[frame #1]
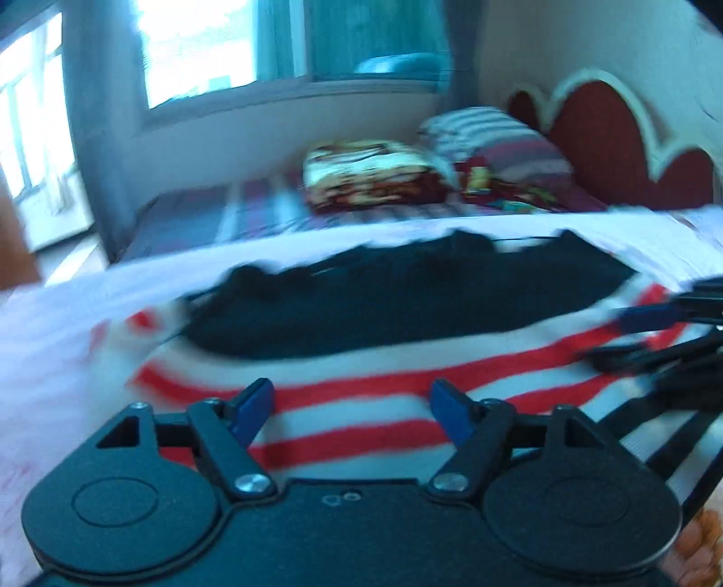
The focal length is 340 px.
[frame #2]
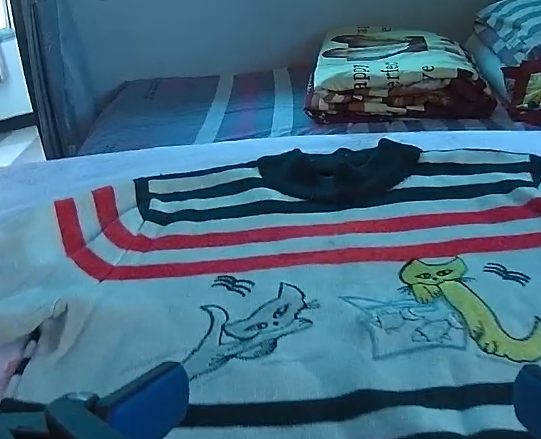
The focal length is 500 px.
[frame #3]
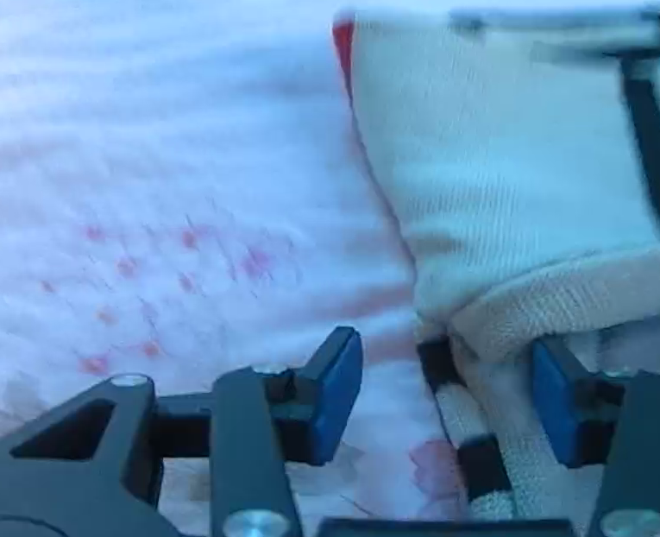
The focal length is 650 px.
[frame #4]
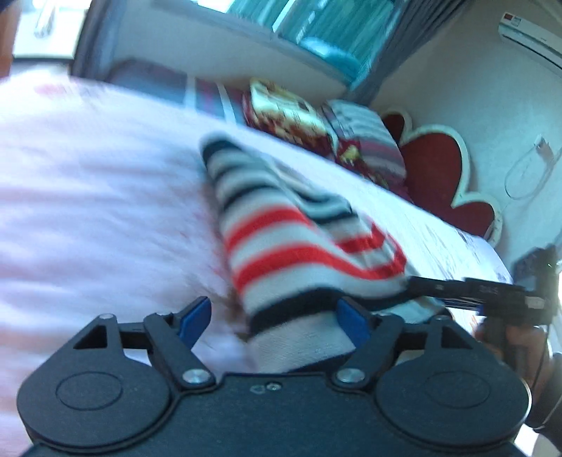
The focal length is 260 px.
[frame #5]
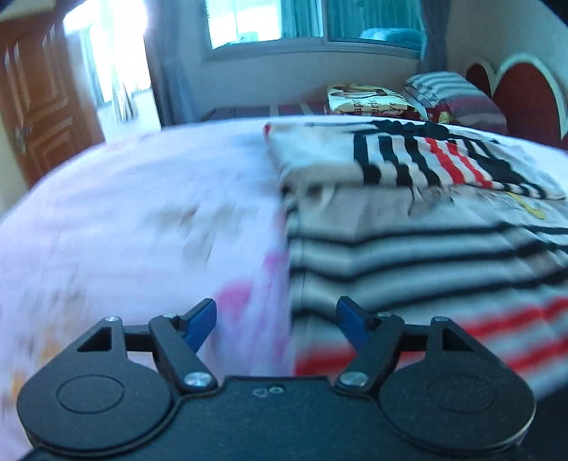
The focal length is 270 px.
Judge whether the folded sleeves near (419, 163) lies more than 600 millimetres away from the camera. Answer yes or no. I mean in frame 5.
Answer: no
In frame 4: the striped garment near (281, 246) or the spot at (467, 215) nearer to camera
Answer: the striped garment near (281, 246)
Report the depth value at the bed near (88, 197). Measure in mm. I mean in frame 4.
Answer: 166 millimetres
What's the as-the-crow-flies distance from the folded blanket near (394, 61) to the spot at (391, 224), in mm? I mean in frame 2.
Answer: 1036 millimetres
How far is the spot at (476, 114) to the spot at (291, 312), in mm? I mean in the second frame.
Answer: 1104 millimetres
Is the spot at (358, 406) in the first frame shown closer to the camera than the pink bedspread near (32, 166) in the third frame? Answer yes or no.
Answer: yes
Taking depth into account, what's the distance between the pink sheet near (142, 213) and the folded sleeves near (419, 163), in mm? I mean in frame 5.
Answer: 310 millimetres
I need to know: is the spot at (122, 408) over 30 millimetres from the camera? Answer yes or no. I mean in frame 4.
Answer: yes
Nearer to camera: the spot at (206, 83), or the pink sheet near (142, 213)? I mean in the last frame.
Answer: the pink sheet near (142, 213)
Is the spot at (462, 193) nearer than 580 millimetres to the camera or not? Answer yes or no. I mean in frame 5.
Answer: yes
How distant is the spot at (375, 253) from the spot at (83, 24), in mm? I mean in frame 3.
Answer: 255 millimetres
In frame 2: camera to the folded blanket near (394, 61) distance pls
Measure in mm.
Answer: 1289 millimetres
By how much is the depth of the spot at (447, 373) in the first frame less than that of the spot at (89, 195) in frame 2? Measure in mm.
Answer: 282 millimetres
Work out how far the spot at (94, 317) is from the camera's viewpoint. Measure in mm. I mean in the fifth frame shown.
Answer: 153 millimetres
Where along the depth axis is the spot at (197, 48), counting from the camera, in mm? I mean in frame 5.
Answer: 1386 millimetres
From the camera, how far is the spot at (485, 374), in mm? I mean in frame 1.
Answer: 170 millimetres
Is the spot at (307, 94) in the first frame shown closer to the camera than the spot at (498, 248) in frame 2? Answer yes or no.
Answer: no
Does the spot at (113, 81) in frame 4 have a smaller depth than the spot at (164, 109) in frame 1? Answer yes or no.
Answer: yes
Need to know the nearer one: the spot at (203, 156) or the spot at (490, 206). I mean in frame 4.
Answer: the spot at (203, 156)
